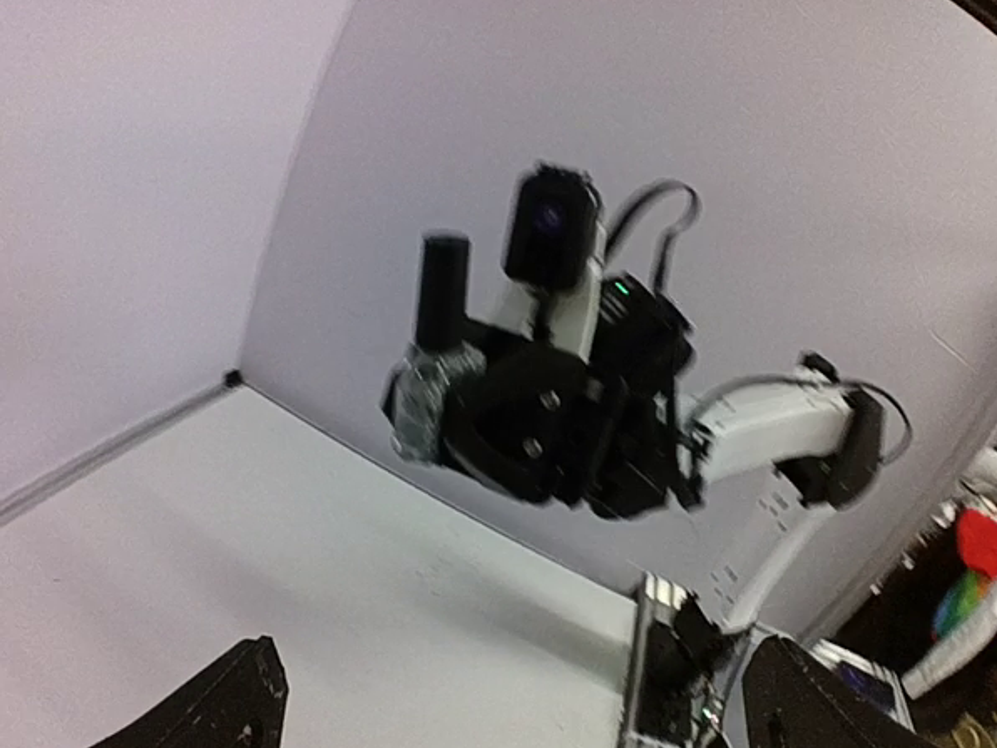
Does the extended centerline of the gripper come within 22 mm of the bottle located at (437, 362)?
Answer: No.
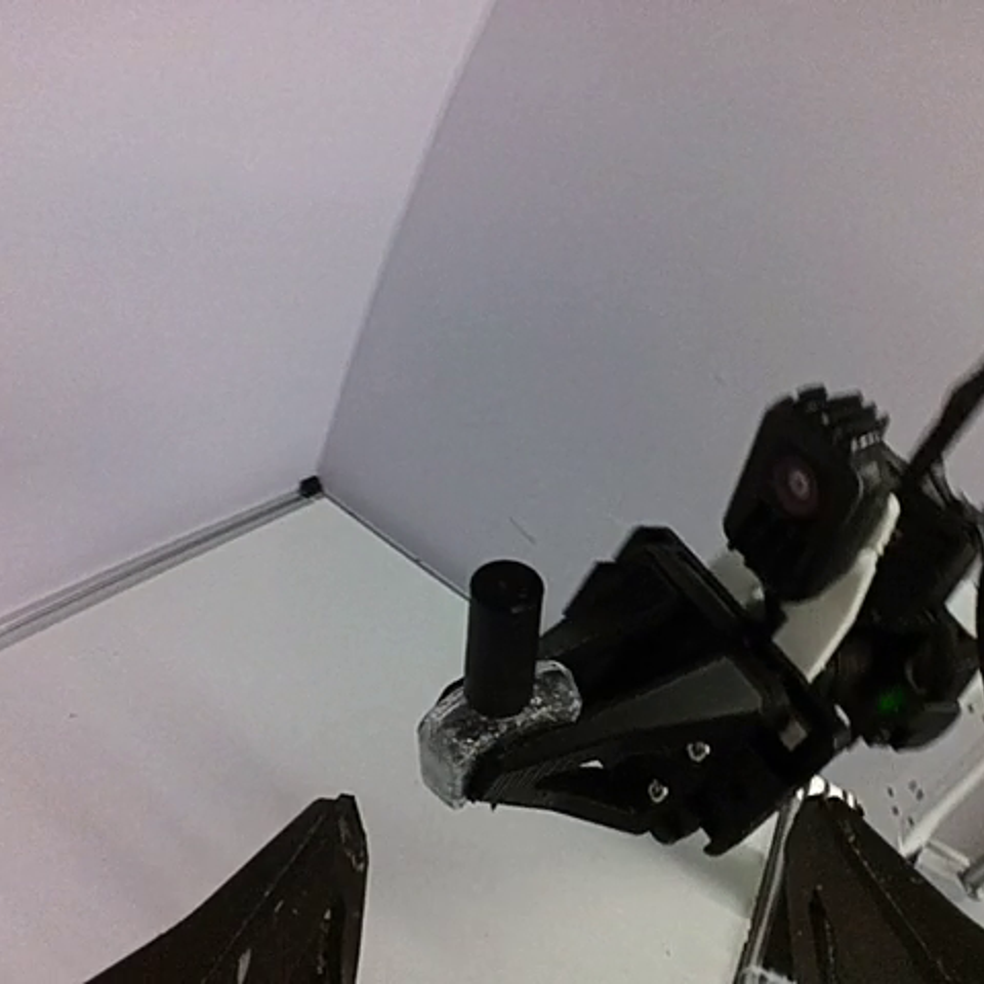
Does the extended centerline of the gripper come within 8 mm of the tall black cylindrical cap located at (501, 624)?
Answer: No.
